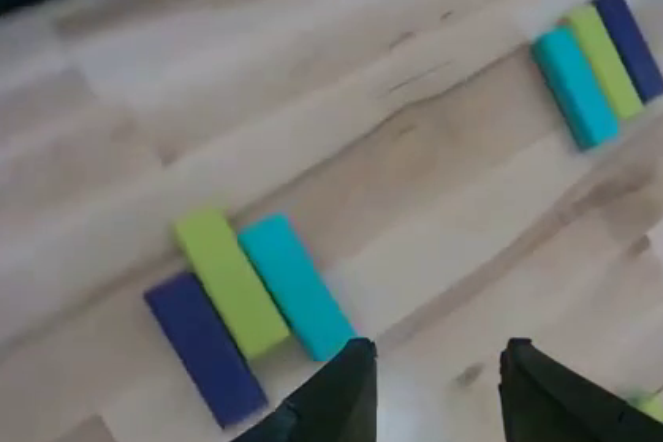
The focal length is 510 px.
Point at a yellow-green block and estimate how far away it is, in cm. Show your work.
Location: (225, 273)
Opposite edges: (192, 213), (268, 348)
Size in pixels = √((268 − 192)² + (348 − 213)²) = 155 px
Actual size ≈ 7.5 cm
Distance = focal length × actual size / size in pixels = 510 × 7.5 / 155 = 24.7 cm
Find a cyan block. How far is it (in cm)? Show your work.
Location: (564, 62)
Opposite edges: (548, 33), (602, 141)
Size in pixels = √((602 − 548)² + (141 − 33)²) = 121 px
Actual size ≈ 7.4 cm
Distance = focal length × actual size / size in pixels = 510 × 7.4 / 121 = 31.2 cm
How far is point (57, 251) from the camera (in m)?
0.241
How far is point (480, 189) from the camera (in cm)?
30.5
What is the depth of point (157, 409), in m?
0.245
